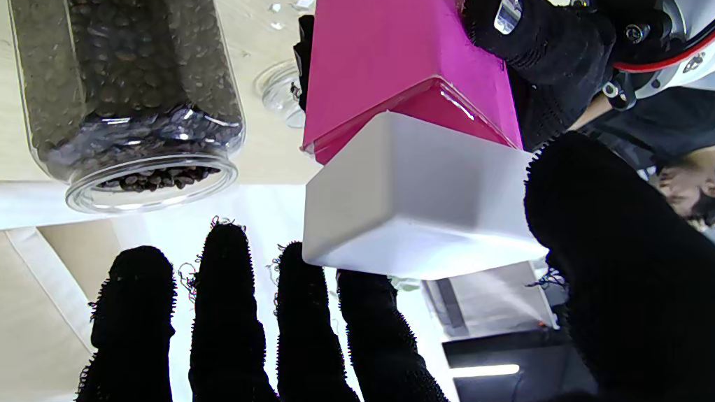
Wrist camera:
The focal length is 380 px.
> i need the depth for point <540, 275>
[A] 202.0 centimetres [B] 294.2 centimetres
B
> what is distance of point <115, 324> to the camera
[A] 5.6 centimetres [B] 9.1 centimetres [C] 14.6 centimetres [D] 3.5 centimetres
B
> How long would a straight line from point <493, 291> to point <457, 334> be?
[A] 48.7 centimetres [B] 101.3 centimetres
A
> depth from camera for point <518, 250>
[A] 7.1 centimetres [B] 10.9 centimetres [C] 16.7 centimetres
B
